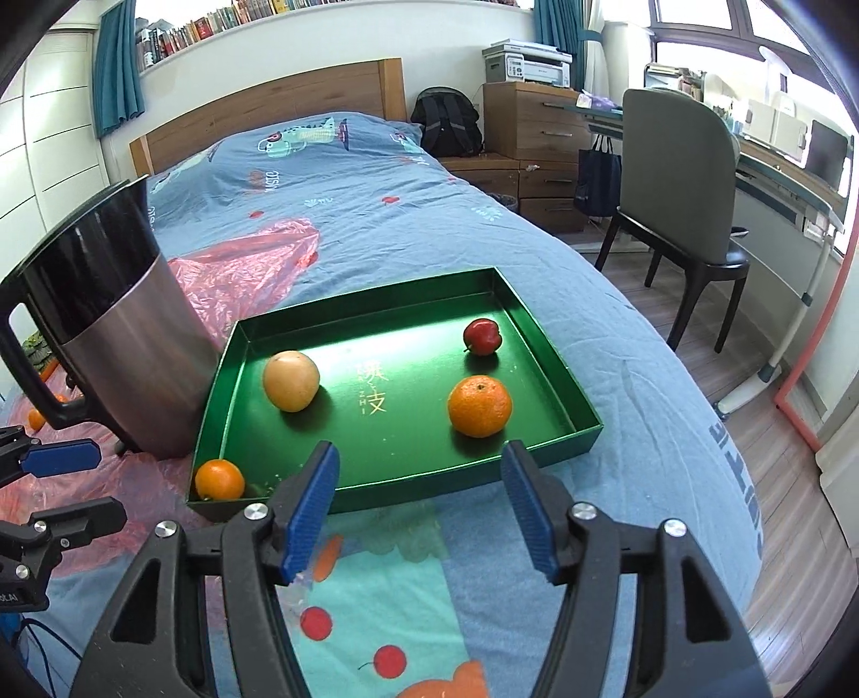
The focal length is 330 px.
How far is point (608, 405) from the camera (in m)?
0.231
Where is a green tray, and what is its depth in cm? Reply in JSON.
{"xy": [386, 347], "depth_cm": 31.5}
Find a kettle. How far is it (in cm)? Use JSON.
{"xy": [138, 313], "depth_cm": 17.8}
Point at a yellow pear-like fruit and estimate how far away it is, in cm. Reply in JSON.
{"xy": [290, 376], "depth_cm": 24.8}
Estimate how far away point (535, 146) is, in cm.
129.9
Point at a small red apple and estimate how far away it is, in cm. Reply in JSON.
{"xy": [481, 337], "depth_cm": 27.7}
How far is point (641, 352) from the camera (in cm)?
27.1
